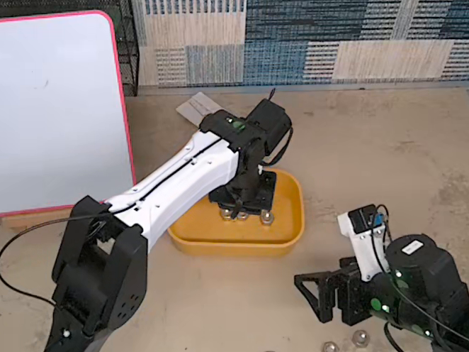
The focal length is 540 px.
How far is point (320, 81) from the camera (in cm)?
126.6
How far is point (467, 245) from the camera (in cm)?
98.2
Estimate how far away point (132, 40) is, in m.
1.15
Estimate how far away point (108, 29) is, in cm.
84.9
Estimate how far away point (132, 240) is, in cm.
55.0
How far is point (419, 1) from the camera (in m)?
1.10
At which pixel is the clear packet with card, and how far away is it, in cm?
(195, 110), 118.0 cm
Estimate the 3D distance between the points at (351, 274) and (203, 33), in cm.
64.4
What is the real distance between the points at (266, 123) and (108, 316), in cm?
34.5
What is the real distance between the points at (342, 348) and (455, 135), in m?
0.54
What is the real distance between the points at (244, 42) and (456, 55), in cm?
48.0
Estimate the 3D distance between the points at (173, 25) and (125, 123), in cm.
31.3
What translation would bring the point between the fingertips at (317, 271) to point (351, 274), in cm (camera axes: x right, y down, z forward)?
2.3, -2.1, -10.1
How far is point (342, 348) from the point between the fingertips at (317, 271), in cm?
17.0
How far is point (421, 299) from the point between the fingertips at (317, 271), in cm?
20.6
